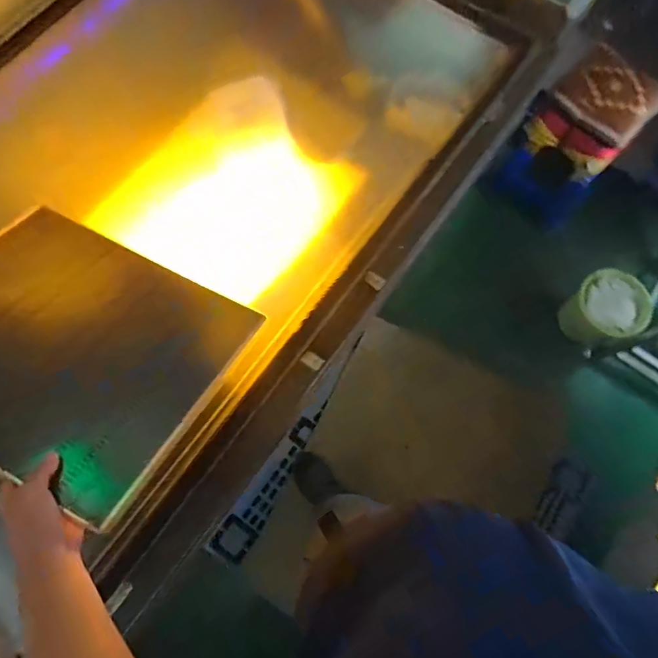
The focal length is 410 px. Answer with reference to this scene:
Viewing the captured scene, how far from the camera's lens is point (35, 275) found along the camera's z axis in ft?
1.930

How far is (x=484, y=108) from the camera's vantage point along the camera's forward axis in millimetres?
761

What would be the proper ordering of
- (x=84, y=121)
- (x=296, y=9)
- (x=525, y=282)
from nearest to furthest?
(x=84, y=121) < (x=296, y=9) < (x=525, y=282)

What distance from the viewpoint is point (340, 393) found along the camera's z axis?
4.950 ft

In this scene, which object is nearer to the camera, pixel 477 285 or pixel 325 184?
pixel 325 184

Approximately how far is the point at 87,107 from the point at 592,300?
173.0cm

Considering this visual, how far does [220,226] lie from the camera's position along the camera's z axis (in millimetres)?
1104

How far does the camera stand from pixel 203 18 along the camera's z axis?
1020 millimetres

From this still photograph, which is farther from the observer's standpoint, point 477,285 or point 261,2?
point 477,285

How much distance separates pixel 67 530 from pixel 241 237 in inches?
32.38

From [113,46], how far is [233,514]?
135.5 centimetres

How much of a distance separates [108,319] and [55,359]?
0.087m

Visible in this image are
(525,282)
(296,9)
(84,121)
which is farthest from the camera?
(525,282)

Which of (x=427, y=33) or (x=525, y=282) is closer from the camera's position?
(x=427, y=33)

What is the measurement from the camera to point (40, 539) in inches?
16.68

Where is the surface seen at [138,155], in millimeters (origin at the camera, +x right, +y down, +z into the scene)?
(-458, -416, 1002)

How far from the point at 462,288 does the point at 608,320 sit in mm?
552

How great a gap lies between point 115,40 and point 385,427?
135.0 centimetres

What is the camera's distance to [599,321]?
1.541 metres

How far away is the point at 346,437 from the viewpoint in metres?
1.483

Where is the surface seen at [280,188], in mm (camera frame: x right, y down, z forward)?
(-124, -364, 1070)

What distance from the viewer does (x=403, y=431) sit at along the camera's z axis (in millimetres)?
1473

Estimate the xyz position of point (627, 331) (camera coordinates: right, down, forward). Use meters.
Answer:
(1.130, 0.012, 1.502)
